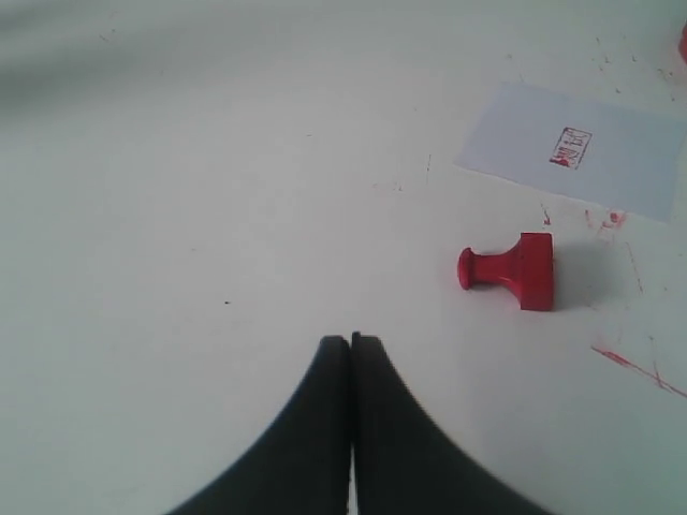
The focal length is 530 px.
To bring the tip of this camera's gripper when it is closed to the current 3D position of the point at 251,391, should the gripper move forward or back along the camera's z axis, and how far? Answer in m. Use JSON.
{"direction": "forward", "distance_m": 0.166}

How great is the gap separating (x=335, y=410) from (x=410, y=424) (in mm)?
12

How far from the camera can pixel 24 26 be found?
56.0 centimetres

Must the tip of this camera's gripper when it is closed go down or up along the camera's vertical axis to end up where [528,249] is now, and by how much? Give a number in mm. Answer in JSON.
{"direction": "up", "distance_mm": 23}

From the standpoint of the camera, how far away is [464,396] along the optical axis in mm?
276

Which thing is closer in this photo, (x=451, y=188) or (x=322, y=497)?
(x=322, y=497)

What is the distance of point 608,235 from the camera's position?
1.095ft

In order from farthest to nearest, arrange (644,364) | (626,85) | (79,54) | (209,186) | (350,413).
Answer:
(79,54)
(626,85)
(209,186)
(644,364)
(350,413)

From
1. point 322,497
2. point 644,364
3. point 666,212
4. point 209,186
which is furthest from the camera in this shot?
point 209,186

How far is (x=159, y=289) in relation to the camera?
332mm

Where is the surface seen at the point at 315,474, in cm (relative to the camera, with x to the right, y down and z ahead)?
(-0.3, 3.0, 6.7)

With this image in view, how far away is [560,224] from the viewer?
0.342 meters

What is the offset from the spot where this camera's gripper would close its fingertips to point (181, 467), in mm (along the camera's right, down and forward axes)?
(-81, 84, 144)

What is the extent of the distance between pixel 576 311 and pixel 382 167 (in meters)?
0.162

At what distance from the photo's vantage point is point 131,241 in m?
0.359

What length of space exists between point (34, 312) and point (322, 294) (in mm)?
177

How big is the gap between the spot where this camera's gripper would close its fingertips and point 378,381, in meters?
0.028

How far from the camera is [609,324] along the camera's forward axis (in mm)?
297

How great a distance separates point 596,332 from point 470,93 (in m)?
0.220

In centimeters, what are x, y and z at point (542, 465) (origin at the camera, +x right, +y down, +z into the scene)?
(9.5, 11.0, 25.3)

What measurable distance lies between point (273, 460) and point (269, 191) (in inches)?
12.51

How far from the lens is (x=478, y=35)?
1.591 ft

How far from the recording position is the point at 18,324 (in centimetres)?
32.4

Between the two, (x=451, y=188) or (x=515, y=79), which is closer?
(x=451, y=188)

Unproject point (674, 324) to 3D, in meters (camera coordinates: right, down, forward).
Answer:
(0.183, 0.050, 0.294)

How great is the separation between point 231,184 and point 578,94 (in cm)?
27.8
